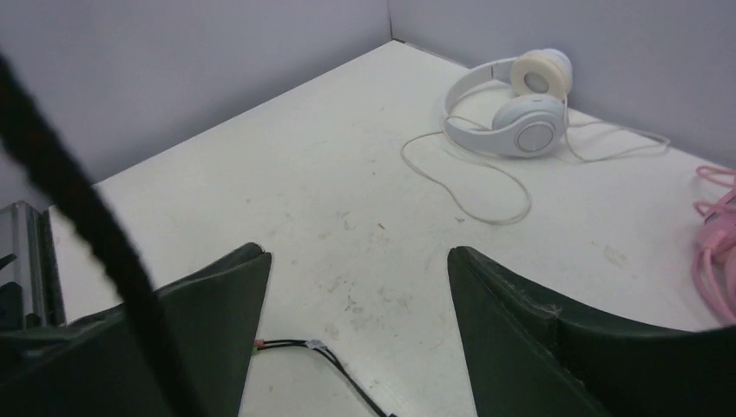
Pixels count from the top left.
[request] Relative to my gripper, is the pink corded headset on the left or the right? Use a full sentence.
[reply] To center on the pink corded headset, the arm must translate right.
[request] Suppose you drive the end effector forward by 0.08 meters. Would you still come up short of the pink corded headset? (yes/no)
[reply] Yes
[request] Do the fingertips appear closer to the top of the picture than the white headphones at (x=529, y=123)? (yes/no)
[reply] No.
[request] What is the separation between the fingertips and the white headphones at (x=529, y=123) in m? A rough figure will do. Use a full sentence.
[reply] From the end effector fingertips to the white headphones it is 0.39 meters.
